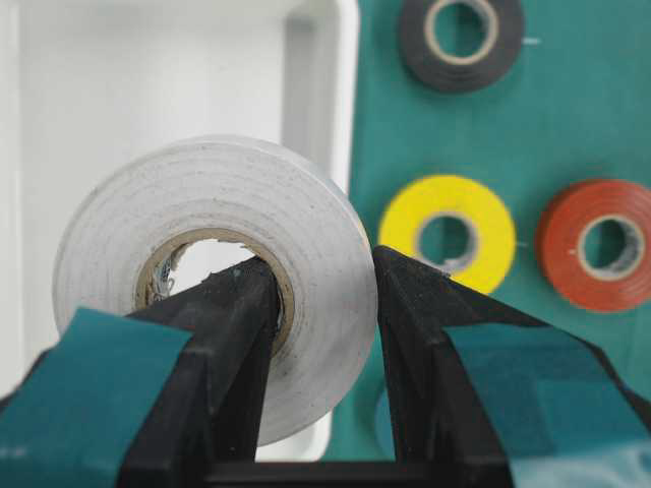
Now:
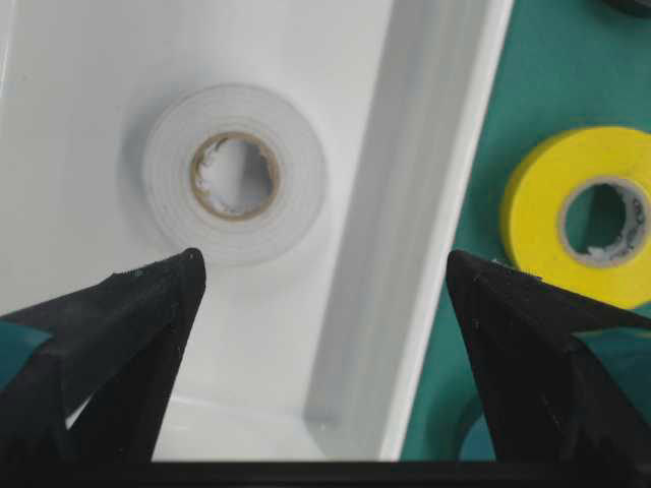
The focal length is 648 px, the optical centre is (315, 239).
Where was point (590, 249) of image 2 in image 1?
[446, 261]
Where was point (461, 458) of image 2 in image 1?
[374, 420]
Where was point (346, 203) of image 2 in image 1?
hidden
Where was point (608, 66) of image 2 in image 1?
[439, 130]
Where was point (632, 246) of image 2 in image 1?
[470, 256]
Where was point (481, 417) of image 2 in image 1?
[383, 389]
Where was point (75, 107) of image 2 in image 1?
[71, 205]
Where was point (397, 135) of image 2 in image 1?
hidden
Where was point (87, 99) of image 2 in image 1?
[79, 199]
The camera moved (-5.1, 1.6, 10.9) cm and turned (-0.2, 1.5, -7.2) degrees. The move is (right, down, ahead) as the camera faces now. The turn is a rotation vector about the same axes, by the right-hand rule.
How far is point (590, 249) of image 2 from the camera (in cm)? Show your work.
In image 1: (446, 261)
Lens distortion: small
With the camera's turn undone = (446, 261) rotated by (0.2, -1.5, 7.2) degrees = (425, 274)
Disparity in x = 425 − 590 = -165 px
Pixels from centre = 425 − 315 = 110 px
Depth = (focal length × move right − pixels from centre × move ahead) / disparity = (648 × (-5.1) − 110 × 10.9) / (-165) = (-3304.8 − 1199) / (-165) = -4503.8 / (-165) = 27.3 cm
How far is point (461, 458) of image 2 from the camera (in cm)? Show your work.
In image 1: (374, 420)
Lens distortion: small
With the camera's turn undone = (374, 420) rotated by (0.2, -1.5, 7.2) degrees = (334, 422)
Disparity in x = 334 − 461 = -127 px
Pixels from centre = 334 − 315 = 19 px
Depth = (focal length × move right − pixels from centre × move ahead) / disparity = (648 × (-5.1) − 19 × 10.9) / (-127) = (-3304.8 − 207.1) / (-127) = -3511.9 / (-127) = 27.7 cm
